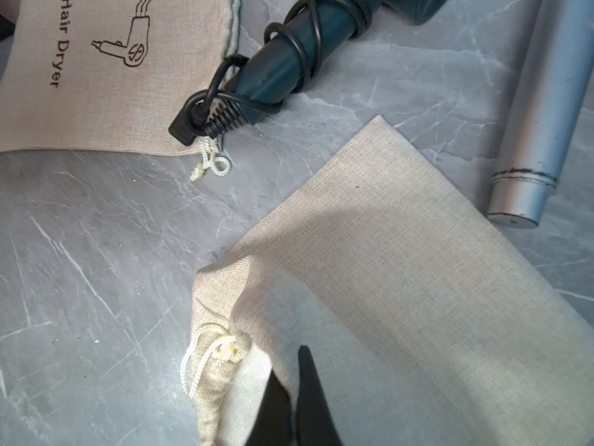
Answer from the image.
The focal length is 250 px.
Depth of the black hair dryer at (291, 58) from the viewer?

16.6 centimeters

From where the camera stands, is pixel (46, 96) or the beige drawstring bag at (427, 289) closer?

the beige drawstring bag at (427, 289)

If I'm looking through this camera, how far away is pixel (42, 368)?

19.7 centimeters

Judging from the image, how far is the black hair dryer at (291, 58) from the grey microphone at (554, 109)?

16.2 centimeters

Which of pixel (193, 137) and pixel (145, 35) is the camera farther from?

pixel (145, 35)

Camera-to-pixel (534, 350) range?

15.4 centimeters

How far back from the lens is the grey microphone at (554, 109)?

14.8 centimeters

